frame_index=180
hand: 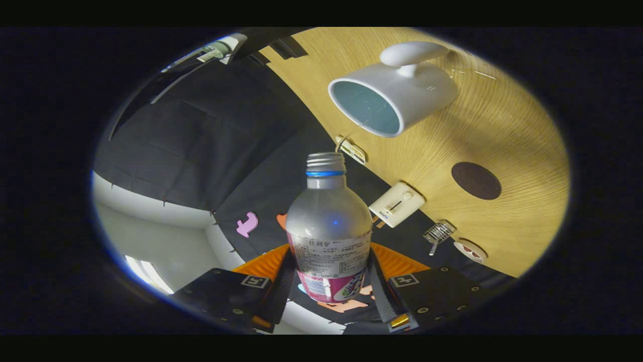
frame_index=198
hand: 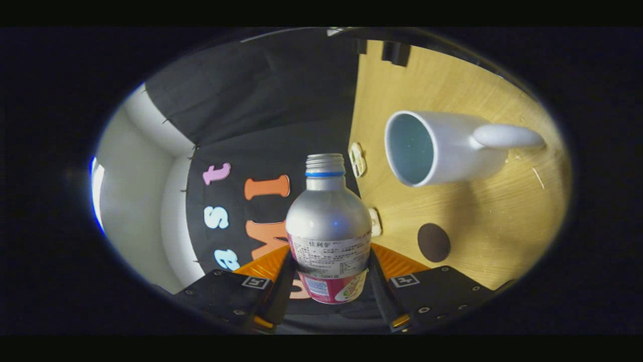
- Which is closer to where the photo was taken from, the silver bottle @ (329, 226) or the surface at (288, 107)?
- the silver bottle @ (329, 226)
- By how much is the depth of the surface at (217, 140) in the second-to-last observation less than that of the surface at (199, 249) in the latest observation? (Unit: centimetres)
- 19.8 cm
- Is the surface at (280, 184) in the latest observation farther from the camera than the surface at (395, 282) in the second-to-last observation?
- yes
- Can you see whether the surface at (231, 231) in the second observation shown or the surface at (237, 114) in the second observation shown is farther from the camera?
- the surface at (231, 231) in the second observation shown
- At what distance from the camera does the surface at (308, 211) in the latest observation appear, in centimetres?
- ~10.2 cm
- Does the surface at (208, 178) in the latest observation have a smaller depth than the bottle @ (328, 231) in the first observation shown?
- no
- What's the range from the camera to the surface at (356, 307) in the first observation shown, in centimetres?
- ~74.0 cm
